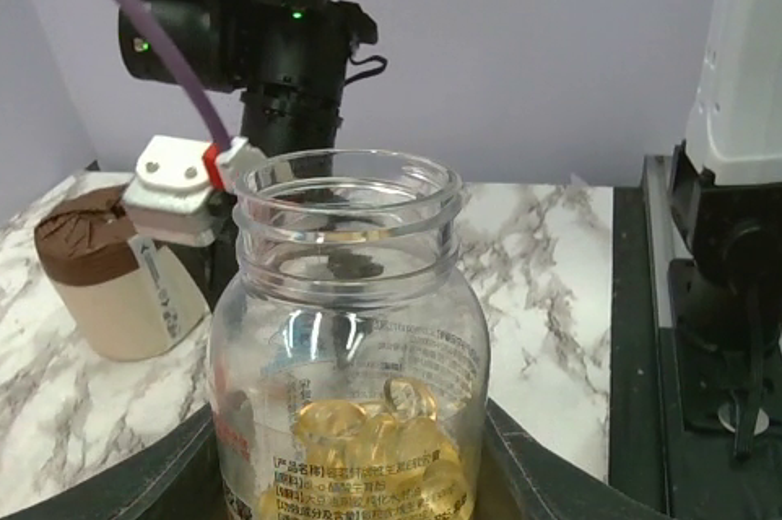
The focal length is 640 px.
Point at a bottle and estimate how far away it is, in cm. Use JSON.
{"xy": [351, 348], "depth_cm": 9.7}
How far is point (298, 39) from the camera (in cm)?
33.7
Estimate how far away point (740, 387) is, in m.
0.43
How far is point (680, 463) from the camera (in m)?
0.40
